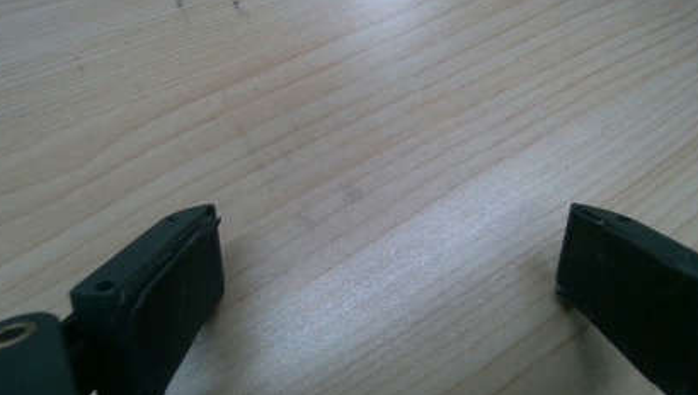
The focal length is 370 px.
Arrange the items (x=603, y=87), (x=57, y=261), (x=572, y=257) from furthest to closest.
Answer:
1. (x=603, y=87)
2. (x=57, y=261)
3. (x=572, y=257)

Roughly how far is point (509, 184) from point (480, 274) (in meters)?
0.031

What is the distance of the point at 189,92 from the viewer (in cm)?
13.2

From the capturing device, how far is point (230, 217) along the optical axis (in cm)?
10.9

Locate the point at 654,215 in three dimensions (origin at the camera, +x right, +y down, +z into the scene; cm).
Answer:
(9.0, 0.5, 10.8)

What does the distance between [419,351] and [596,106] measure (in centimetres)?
10.3

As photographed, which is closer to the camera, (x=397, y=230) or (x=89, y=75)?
(x=397, y=230)

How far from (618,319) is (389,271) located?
0.051 metres

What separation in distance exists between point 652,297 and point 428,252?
0.050 metres

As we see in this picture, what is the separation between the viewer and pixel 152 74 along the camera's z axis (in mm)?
136

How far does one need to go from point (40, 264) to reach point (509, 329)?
130 millimetres

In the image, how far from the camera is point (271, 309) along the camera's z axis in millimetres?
97

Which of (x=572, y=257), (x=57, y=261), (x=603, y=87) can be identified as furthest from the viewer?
(x=603, y=87)

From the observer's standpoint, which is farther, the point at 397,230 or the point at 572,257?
the point at 397,230

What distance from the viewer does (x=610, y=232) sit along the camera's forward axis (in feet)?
0.237

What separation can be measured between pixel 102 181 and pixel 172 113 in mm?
31

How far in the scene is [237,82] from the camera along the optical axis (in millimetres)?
133

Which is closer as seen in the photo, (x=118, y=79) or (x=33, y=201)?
(x=33, y=201)

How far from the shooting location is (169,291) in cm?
6.5

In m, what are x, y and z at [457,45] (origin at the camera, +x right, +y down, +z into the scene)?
(0.041, -0.058, 0.141)

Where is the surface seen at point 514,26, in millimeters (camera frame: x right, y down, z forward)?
(65, -67, 145)

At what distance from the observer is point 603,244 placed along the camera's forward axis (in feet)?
0.243

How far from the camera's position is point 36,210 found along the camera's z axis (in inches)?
4.38
